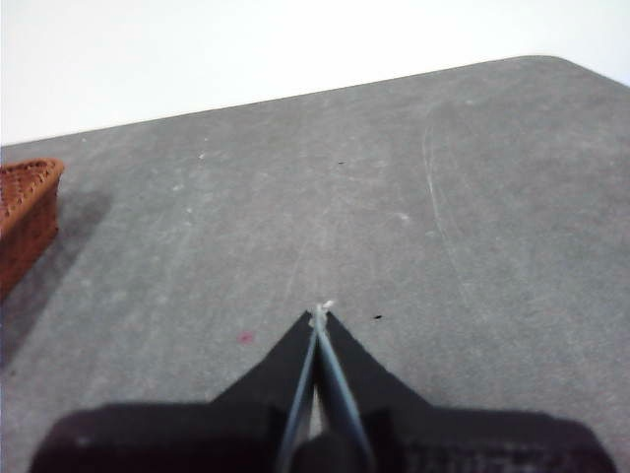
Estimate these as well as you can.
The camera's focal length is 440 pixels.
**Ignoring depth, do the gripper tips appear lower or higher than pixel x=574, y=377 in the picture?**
higher

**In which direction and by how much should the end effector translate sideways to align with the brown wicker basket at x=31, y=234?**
left by 25.5 centimeters

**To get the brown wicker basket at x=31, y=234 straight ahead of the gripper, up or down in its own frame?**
down

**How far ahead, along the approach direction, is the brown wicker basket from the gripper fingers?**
25.1 centimeters

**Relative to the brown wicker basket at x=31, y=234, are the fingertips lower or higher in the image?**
lower

